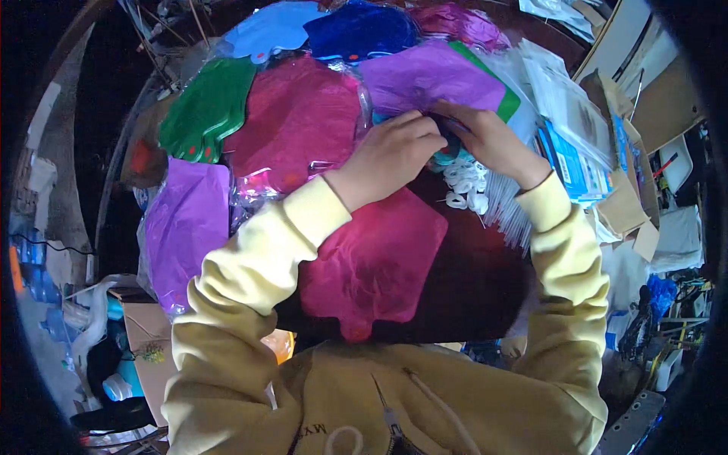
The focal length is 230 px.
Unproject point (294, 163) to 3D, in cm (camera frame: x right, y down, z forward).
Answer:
(-9.2, -7.9, 28.3)

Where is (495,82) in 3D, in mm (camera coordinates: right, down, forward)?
(219, -242, 295)

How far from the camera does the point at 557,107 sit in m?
0.259

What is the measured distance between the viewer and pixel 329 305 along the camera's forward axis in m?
0.318

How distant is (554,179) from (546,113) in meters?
0.174

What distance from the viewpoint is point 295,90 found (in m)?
0.331

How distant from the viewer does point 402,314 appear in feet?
1.034

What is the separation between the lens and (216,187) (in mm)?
299

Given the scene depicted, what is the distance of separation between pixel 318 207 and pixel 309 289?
0.155 metres

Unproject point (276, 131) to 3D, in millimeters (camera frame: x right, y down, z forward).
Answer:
(-130, -136, 302)

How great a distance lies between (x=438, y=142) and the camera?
0.807 ft

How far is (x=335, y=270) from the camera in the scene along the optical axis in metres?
0.324

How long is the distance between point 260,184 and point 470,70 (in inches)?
14.81

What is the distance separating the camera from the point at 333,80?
338mm

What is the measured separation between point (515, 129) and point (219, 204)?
1.569 feet

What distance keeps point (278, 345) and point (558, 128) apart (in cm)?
97.1

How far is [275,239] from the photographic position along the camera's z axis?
0.206 metres
